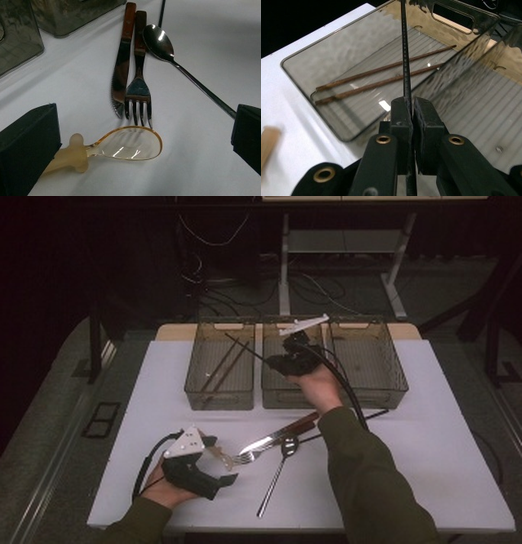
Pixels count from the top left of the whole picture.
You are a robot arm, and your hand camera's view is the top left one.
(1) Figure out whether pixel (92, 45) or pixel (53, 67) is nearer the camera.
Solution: pixel (53, 67)
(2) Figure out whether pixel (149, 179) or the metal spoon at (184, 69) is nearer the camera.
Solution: pixel (149, 179)
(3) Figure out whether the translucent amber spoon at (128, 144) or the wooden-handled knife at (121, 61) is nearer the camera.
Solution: the translucent amber spoon
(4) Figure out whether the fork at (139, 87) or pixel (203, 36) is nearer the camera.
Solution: the fork at (139, 87)
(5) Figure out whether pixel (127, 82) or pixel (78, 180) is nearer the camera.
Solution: pixel (78, 180)
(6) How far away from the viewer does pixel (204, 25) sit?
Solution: 0.272m
